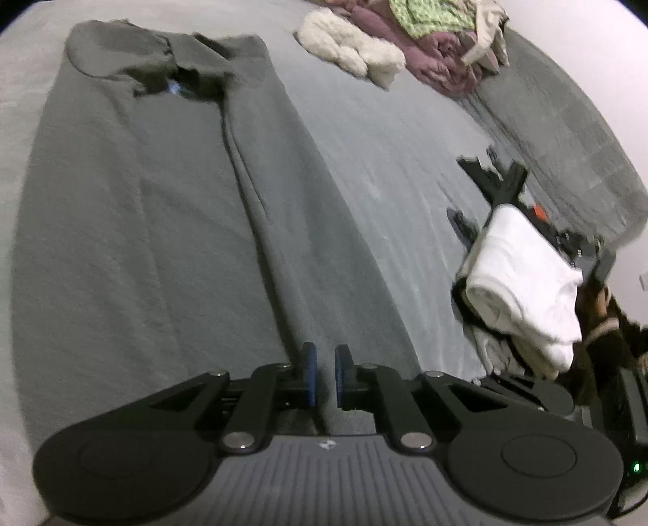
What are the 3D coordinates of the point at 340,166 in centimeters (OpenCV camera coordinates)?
(1.7, -13.1, 33.2)

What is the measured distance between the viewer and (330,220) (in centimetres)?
26.8

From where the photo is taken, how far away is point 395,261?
30.2cm

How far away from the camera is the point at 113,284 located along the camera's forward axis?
0.141 m

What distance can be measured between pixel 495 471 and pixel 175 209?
0.220 m

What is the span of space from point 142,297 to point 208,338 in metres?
0.046

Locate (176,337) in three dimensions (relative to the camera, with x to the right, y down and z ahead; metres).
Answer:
(-0.084, 0.033, 0.153)

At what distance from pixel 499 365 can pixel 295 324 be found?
0.896 feet

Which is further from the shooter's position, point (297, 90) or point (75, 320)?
point (297, 90)

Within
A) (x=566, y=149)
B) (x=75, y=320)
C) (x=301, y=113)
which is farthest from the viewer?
(x=566, y=149)

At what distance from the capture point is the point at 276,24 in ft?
1.816

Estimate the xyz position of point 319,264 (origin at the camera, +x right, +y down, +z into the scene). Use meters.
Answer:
(-0.005, -0.012, 0.237)

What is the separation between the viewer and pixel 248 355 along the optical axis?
173mm

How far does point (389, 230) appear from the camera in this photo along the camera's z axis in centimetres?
32.3

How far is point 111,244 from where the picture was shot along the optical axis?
15.0 cm

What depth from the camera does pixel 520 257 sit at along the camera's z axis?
0.315m

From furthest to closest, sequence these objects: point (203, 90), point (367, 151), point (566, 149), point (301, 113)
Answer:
point (566, 149)
point (367, 151)
point (301, 113)
point (203, 90)

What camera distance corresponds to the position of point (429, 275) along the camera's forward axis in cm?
32.7

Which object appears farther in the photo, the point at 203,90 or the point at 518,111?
the point at 518,111

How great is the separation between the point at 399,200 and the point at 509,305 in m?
0.190

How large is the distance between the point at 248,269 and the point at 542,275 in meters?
0.353

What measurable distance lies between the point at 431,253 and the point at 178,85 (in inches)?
14.11

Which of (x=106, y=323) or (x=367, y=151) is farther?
(x=367, y=151)
